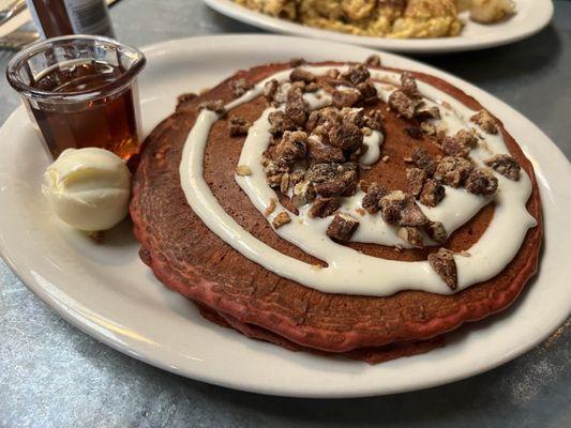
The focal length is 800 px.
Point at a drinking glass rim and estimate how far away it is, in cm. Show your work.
Location: (73, 94)
Edges: (6, 75), (144, 66)
Size in pixels = √((144 − 6)² + (75 − 66)²) = 138 px
Physical size ≈ 7.1 cm
Distance = focal length × physical size ÷ size in pixels = 800 × 7.1 ÷ 138 = 41.2 cm
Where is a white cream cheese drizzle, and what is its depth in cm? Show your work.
Location: (370, 227)
Edges: (183, 185), (524, 233)
Size in pixels = √((524 − 183)² + (233 − 185)²) = 344 px
Physical size ≈ 15.5 cm
Distance = focal length × physical size ÷ size in pixels = 800 × 15.5 ÷ 344 = 36.0 cm
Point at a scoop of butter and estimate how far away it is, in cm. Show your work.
Location: (88, 188)
Edges: (49, 166), (126, 211)
Size in pixels = √((126 − 49)² + (211 − 166)²) = 89 px
Physical size ≈ 4.3 cm
Distance = focal length × physical size ÷ size in pixels = 800 × 4.3 ÷ 89 = 38.7 cm
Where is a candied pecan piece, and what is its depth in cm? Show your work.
Location: (333, 179)
Edges: (305, 176), (356, 180)
Size in pixels = √((356 − 305)² + (180 − 176)²) = 51 px
Physical size ≈ 2.3 cm
Distance = focal length × physical size ÷ size in pixels = 800 × 2.3 ÷ 51 = 36.1 cm
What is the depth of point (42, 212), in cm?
40.1
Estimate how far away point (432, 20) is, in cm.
54.8
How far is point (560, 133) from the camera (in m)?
0.518
